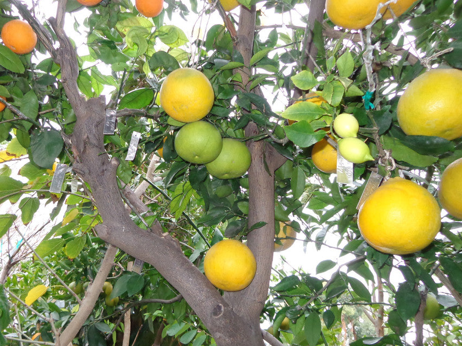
What distance is there between the ripe orange at (399, 218) and the yellow-green fruit at (186, 95), in m? Answer in JSON. -> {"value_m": 0.360}
Which of these is closer to the viewer: the yellow-green fruit at (186, 95) or the ripe orange at (399, 218)? Answer in JSON. -> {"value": "ripe orange"}
Determine the physical width of the ripe orange at (399, 218). Give it in m. Answer in JSON. -> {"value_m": 0.105}
